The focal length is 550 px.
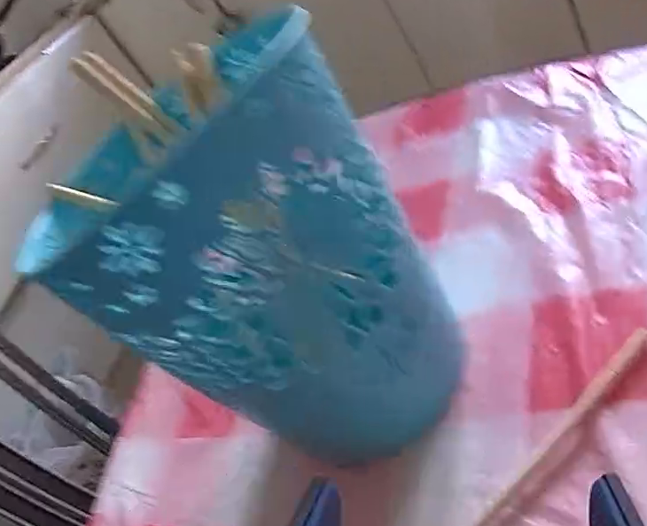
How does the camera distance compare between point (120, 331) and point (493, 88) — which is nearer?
point (120, 331)

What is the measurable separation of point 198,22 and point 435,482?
132.5 centimetres

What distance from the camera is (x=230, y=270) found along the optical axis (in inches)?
5.86

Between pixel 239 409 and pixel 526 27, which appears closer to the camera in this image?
pixel 239 409

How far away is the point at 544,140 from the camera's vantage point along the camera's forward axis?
303 millimetres

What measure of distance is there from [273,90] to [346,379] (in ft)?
0.329

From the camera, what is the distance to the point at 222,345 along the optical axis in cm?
16.3

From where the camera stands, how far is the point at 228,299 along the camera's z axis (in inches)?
6.04

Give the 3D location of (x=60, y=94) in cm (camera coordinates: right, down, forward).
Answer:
(-67.8, -43.6, 121.5)

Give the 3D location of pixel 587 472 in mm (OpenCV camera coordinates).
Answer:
(89, 72, 161)

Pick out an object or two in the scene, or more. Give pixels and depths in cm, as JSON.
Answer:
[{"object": "chopstick", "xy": [509, 496], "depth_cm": 17.3}, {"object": "blue basket", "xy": [278, 283], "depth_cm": 15.8}]

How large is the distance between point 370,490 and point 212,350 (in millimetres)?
98

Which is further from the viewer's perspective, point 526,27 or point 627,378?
point 526,27

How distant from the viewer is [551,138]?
30.0 cm

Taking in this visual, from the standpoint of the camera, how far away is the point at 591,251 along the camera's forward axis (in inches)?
8.96

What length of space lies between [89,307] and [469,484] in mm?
147

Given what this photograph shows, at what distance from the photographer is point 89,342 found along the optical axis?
1.225 m

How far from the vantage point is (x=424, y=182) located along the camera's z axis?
1.122 feet
